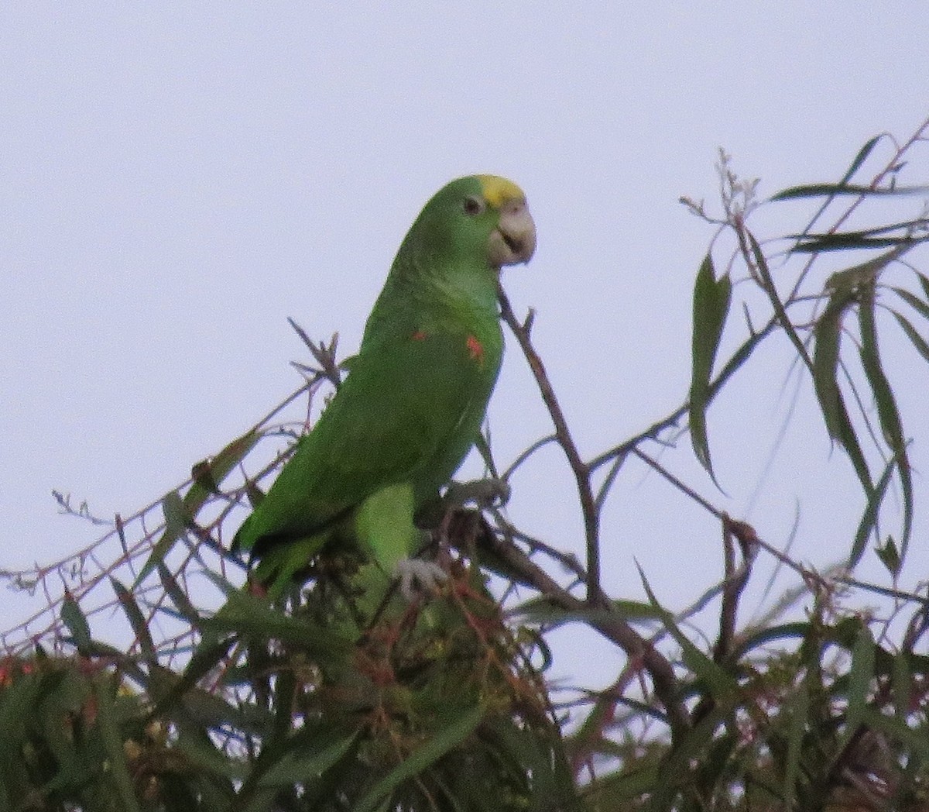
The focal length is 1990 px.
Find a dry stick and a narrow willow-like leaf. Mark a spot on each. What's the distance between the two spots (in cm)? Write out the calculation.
Dry stick: at (563, 445), depth ≈ 130.5 cm
Narrow willow-like leaf: at (886, 408), depth ≈ 134.5 cm
Difference in the image plane ≈ 22.1 cm
Depth difference = 134.5 − 130.5 = 4.0 cm
Distance = √(difference in the image plane² + depth difference²) = √(22.1² + 4.0²) = 22.5 cm
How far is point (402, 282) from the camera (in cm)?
181.1
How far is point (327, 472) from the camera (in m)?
1.63
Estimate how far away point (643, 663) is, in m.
1.30
